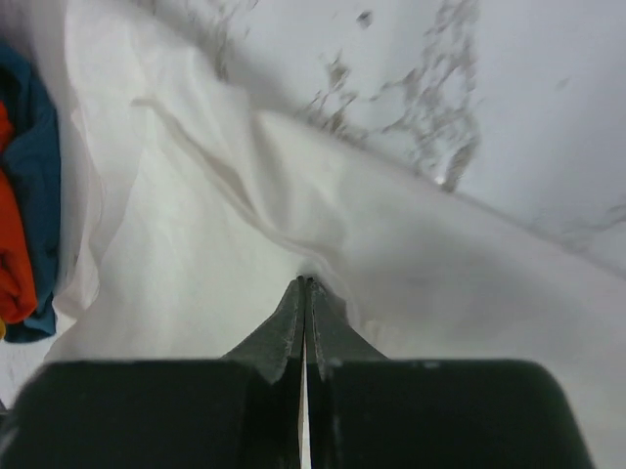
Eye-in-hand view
additional distance point (116,343) beyond point (355,255) (millimeters) ... 86
distant one of point (90,150), point (211,239) ... point (90,150)
Euclidean point (90,150)–point (355,255) (millimeters) ... 176
point (84,63) camera range (millimeters) ... 213
estimated depth of point (312,44) (millimeters) ... 145
point (448,284) camera range (millimeters) ... 128
distance between point (116,343) and point (448,284) (millimeters) ... 200
